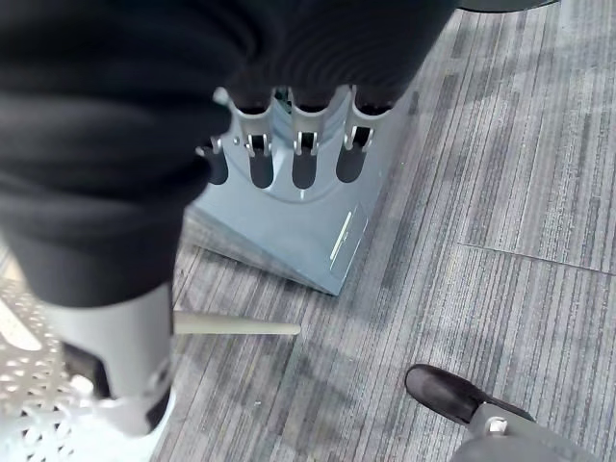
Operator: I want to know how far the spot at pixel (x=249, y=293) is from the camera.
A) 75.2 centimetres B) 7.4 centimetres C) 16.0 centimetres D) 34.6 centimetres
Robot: A)
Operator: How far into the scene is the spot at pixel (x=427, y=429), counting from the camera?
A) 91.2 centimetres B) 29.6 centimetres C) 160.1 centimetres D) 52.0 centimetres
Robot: D)
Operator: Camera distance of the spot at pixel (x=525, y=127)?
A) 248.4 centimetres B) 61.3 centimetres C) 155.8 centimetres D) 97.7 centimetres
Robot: B)
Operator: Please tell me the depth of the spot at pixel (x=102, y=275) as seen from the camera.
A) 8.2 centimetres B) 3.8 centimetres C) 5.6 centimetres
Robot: C)
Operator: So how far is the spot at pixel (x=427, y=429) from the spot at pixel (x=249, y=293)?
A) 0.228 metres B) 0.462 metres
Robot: B)
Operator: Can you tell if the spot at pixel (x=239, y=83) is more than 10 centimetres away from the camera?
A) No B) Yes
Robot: A)
